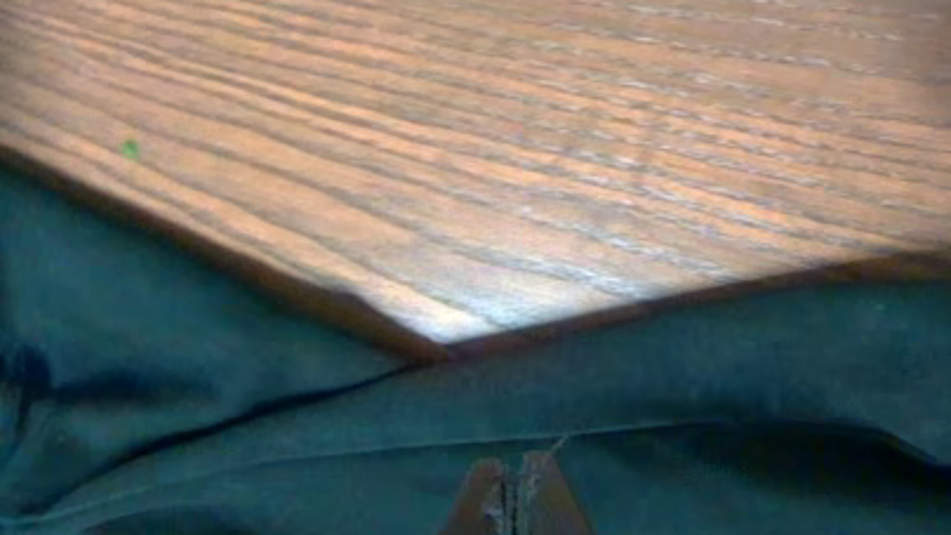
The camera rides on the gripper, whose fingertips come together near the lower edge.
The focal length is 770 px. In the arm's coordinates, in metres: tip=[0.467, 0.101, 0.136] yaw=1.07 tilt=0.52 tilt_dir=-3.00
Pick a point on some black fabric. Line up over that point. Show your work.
Black fabric: at (170, 463)
Spot straight below the gripper: (669, 347)
Error right in the picture ≈ -0.177 m
Error up in the picture ≈ -0.052 m
Picture right, in the arm's axes = (cos(yaw), sin(yaw)) = (cos(1.07), sin(1.07)) = (0.480, 0.877)
Picture up, in the arm's axes = (-sin(yaw), cos(yaw)) = (-0.877, 0.480)
Move = error right × picture right + error up × picture up = -0.177 × (0.480, 0.877) + (-0.052) × (-0.877, 0.480) = (-0.039, -0.180) m
Goal = tip + move = (0.467, 0.101) + (-0.039, -0.180) = (0.428, -0.079) m
Distance to move = √((-0.039)² + (-0.180)²) = 0.184 m
Lined up already (within 0.02 m)? 0.184 ≥ 0.02, so no
